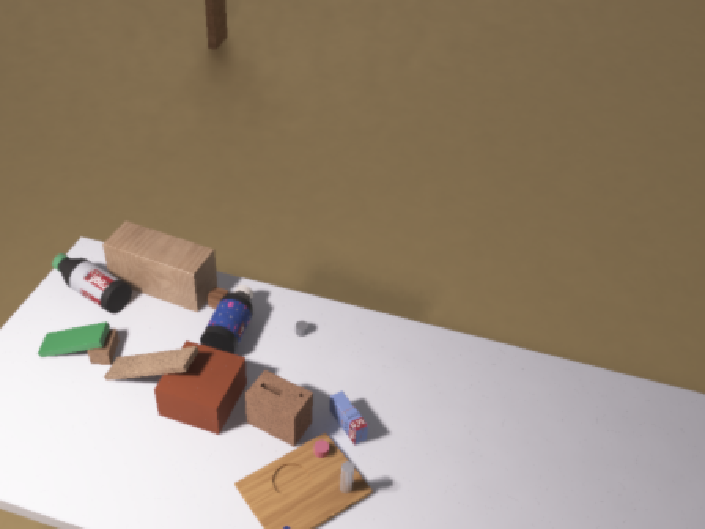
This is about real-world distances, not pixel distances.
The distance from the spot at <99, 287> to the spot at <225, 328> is 22.7 centimetres.
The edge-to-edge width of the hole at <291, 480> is 5.2 centimetres.
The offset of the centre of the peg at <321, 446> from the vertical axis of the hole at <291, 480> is 6.1 centimetres.
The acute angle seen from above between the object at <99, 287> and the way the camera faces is 59 deg.
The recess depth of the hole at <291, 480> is 0.4 centimetres.
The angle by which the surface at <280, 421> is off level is 89 deg.
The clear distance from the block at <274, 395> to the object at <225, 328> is 8.8 centimetres.
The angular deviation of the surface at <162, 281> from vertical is 0 deg.
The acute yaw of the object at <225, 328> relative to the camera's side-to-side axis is 76 deg.
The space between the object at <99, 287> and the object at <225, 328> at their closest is 15.0 centimetres.
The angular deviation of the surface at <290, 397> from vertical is 90 deg.
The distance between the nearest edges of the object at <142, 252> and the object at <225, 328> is 3.8 centimetres.
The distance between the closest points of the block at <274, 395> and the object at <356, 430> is 3.3 centimetres.
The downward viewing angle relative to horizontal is 42 deg.
